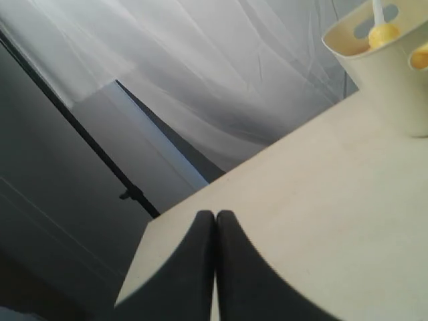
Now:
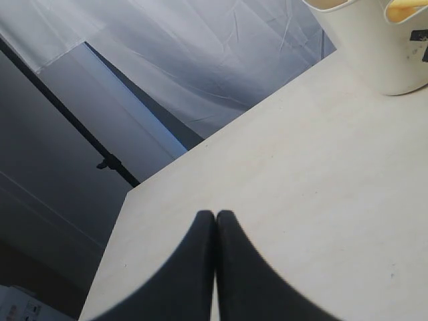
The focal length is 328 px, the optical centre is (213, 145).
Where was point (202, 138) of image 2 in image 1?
[223, 171]
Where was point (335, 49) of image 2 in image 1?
[357, 89]
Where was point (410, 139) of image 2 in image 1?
out of view
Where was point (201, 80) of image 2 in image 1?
[224, 116]
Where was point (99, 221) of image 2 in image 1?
[118, 252]
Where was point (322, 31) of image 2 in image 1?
[345, 72]
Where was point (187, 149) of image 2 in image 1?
[208, 182]
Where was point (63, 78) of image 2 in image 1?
[93, 112]
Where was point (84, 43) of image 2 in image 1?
[115, 81]
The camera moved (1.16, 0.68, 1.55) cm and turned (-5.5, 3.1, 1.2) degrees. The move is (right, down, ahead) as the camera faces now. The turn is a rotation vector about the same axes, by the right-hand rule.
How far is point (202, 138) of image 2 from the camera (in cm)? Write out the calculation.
Match in image 1: (223, 171)
Lens distortion: small
Without the rotation = (223, 171) rotated by (5.5, -3.1, -1.2) degrees = (205, 139)
Disparity in x = 205 - 202 = 3 px, too small to triangulate
Depth by eye ~ 107.2 cm
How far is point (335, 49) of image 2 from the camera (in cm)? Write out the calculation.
Match in image 1: (357, 89)
Lens distortion: small
Without the rotation = (357, 89) rotated by (5.5, -3.1, -1.2) degrees = (338, 55)
Disparity in y = 55 - 49 = 6 px, too small to triangulate
Depth by eye ~ 79.0 cm
